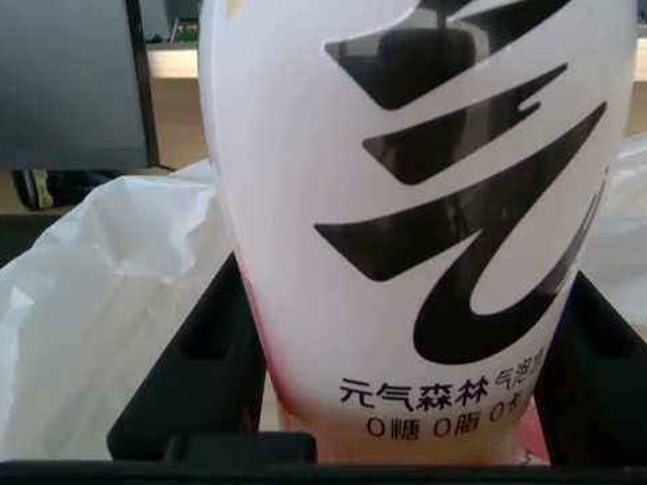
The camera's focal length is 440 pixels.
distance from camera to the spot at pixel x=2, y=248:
0.428 meters
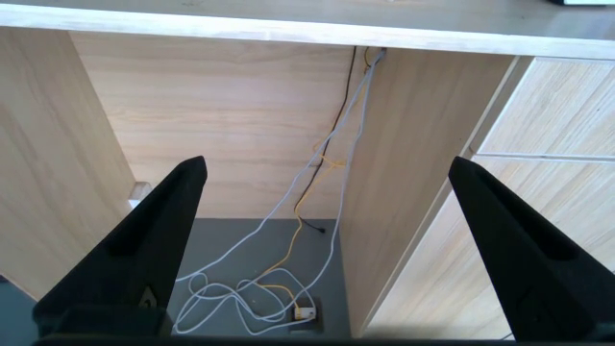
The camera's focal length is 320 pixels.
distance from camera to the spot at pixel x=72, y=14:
0.252 meters
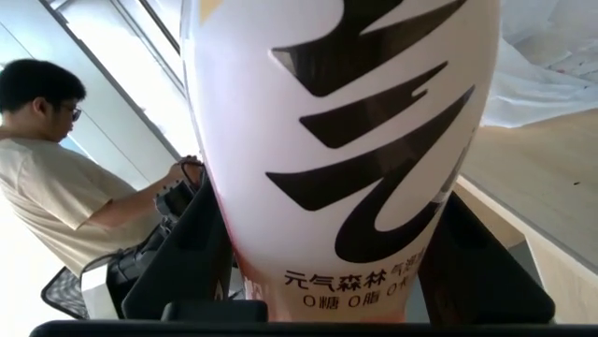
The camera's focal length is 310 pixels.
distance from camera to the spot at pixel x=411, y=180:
0.064 meters
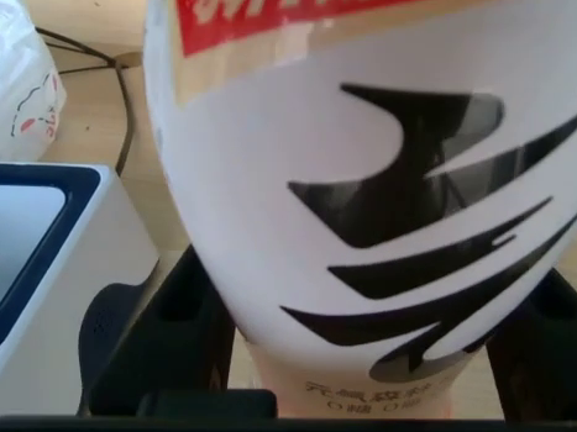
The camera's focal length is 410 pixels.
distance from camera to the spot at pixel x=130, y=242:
0.187 meters
